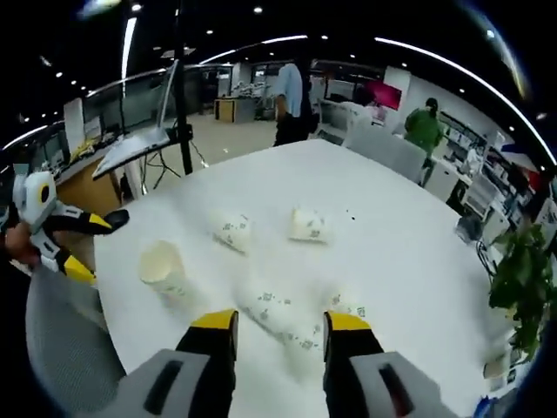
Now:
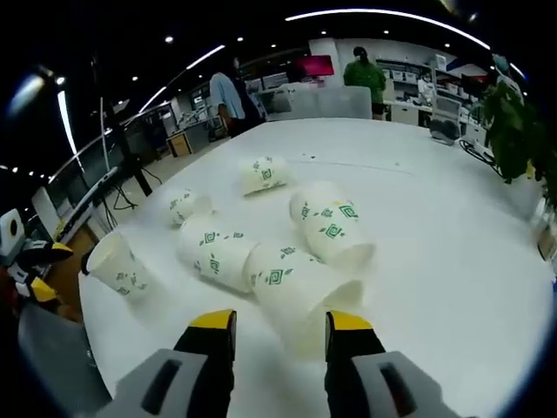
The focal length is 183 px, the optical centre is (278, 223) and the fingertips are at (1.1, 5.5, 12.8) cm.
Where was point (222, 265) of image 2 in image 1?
[270, 318]
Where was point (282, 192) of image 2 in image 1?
[320, 249]
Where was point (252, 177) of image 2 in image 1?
[302, 229]
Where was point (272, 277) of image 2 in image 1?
[305, 344]
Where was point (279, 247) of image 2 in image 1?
[313, 323]
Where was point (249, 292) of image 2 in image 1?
[279, 335]
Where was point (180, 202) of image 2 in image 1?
[235, 229]
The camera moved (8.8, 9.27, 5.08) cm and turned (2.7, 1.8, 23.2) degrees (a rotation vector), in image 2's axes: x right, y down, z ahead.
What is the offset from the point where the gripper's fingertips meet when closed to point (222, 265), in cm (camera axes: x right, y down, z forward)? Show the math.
Match in image 1: (270, 318)
Lens distortion: too large to triangulate
Depth by eye ≈ 16.0 cm
Right of the camera ≈ -5.2 cm
Down from the camera ≈ 3.9 cm
Offset = (right, down, depth) - fingertips = (-5.2, 3.9, 16.0) - (1.1, 5.5, 12.8) = (-6.3, -1.6, 3.2) cm
Between the fingers? no
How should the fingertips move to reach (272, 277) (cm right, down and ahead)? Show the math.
Match in image 1: (305, 344)
Lens distortion: too large to triangulate
Depth by eye ≈ 12.8 cm
Right of the camera = (x - centre x) × depth / focal length = (272 - 278) × 12.8 / 183 = -0.4 cm
Down from the camera = (y - centre y) × depth / focal length = (277 - 223) × 12.8 / 183 = 3.8 cm
Offset = (right, down, depth) - fingertips = (-0.4, 3.8, 12.8) - (1.1, 5.5, 12.8) = (-1.5, -1.7, 0.0) cm
Between the fingers? maybe
